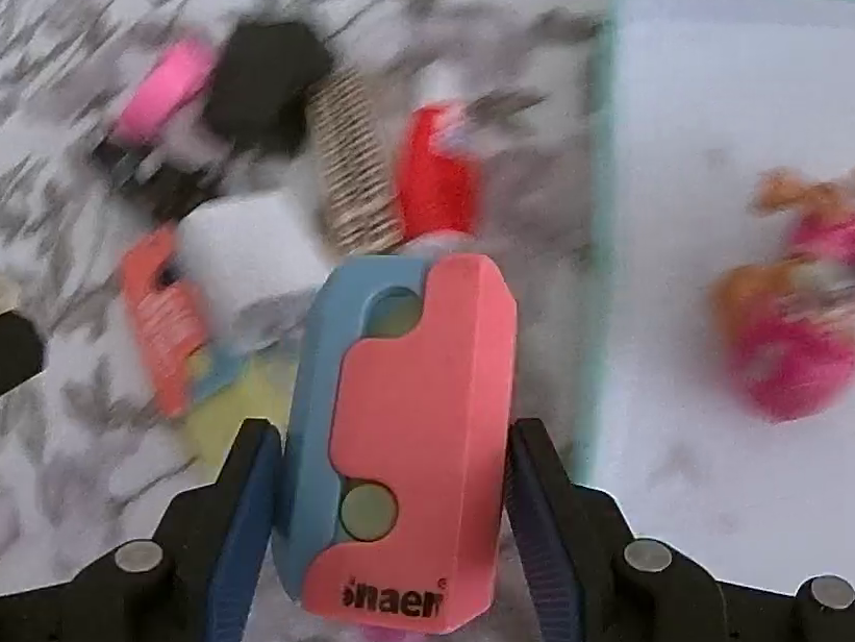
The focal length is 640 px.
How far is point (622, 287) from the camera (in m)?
0.18
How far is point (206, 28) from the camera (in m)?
0.30
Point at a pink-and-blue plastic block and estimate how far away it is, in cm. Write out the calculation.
Position in the image: (410, 450)
Edges: (287, 428), (505, 450)
Apparent size = √((505 − 287)² + (450 − 428)²) = 219 px
Actual size ≈ 3.9 cm
Distance = focal length × actual size / apparent size = 640 × 3.9 / 219 = 11.4 cm
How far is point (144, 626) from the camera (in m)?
0.07
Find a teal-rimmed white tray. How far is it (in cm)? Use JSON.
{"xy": [770, 492], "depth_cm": 14.5}
